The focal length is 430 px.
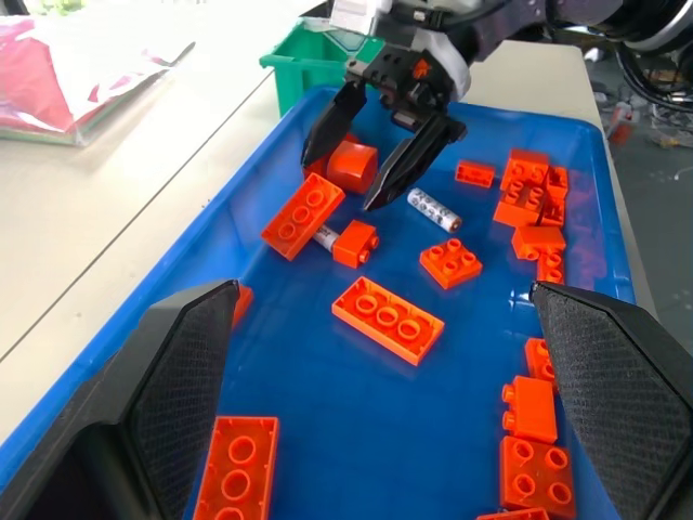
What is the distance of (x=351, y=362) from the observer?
23.6 cm

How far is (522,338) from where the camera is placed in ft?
0.809

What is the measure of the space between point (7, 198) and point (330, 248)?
282 mm

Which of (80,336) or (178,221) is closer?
(80,336)

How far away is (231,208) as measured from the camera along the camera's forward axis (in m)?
0.253

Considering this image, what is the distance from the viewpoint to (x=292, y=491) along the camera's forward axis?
19.1 cm

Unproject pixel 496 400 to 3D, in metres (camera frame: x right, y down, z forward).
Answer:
(0.078, 0.070, 0.221)

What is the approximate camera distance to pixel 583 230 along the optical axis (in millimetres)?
263

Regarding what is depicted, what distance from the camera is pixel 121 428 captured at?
2.19 inches

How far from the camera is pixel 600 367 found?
75 mm

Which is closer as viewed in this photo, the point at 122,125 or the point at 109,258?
the point at 109,258

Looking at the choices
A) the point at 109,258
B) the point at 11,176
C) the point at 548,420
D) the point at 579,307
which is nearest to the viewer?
the point at 579,307

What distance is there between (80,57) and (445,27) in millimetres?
452

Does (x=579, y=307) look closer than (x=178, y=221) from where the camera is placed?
Yes

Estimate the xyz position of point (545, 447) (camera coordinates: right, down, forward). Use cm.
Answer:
(9.1, 8.4, 19.6)

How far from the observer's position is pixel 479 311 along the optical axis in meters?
0.259

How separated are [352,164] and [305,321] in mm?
129

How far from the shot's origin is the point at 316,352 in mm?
240

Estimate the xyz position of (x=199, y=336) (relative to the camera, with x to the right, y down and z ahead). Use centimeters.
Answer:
(-2.7, 1.3, 7.8)

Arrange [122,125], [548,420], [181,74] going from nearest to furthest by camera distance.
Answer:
1. [548,420]
2. [122,125]
3. [181,74]

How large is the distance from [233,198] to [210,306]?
0.181 m

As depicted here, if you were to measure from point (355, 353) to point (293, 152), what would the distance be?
6.38 inches

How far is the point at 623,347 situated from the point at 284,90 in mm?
368
